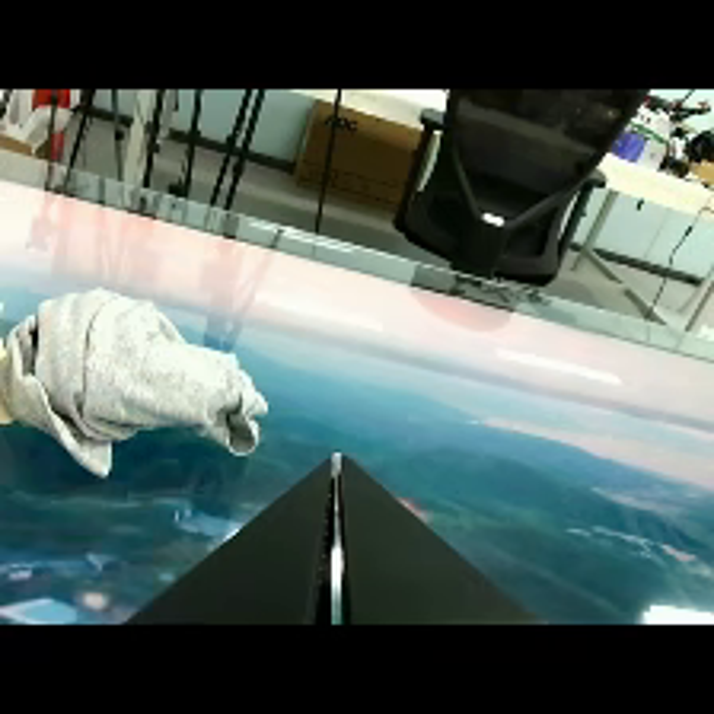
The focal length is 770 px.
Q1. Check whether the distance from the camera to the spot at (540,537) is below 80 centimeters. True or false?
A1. True.

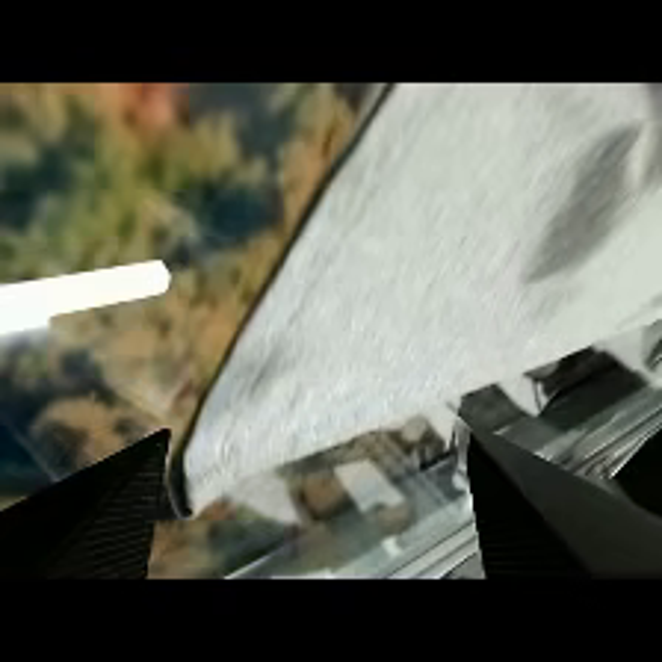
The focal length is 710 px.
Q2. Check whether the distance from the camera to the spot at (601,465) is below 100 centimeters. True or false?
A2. True.

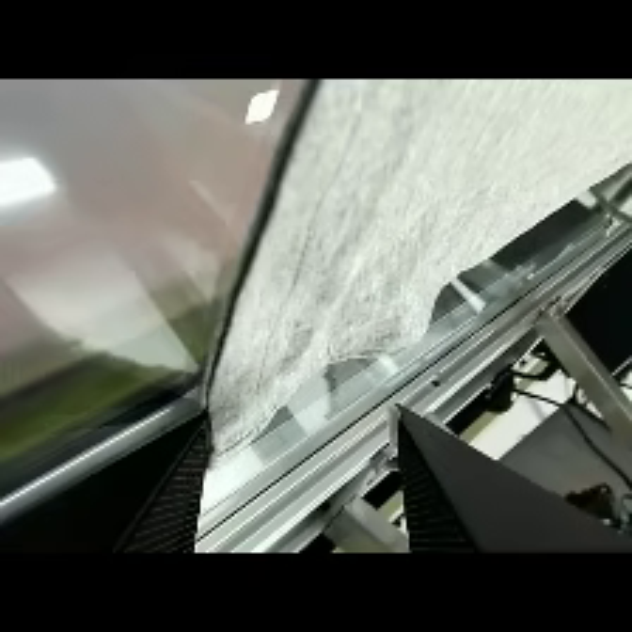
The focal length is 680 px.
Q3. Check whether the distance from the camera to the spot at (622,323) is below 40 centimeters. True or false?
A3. False.

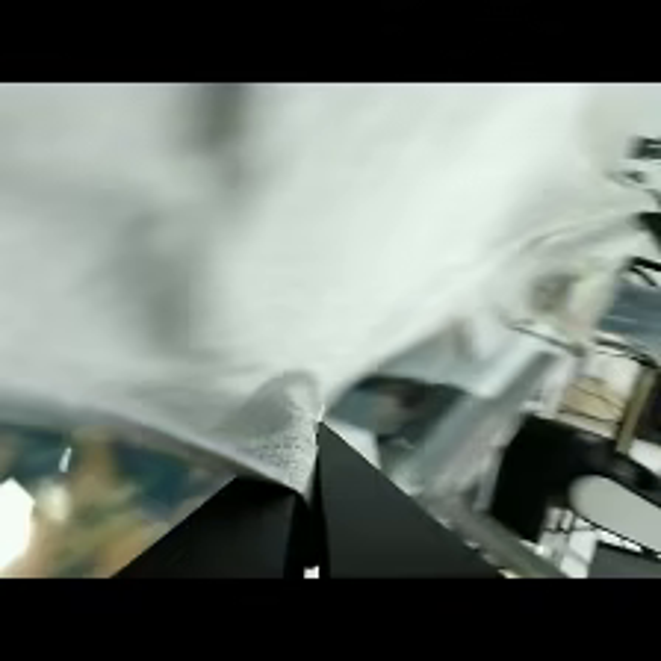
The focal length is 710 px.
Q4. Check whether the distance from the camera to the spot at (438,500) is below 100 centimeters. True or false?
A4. True.

